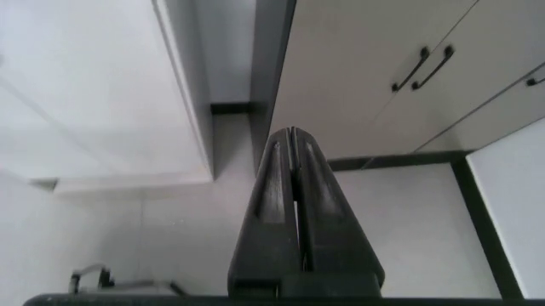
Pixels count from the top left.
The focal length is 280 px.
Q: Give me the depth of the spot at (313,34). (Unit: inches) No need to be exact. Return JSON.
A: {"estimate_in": 18}
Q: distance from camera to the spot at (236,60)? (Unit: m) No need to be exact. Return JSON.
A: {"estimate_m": 0.96}
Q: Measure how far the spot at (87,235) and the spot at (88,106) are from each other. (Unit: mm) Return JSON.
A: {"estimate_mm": 648}
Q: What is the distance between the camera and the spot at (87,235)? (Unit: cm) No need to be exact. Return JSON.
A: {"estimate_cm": 101}
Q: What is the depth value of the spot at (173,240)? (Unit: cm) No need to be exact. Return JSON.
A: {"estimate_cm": 106}
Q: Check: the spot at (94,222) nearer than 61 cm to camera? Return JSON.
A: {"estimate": false}
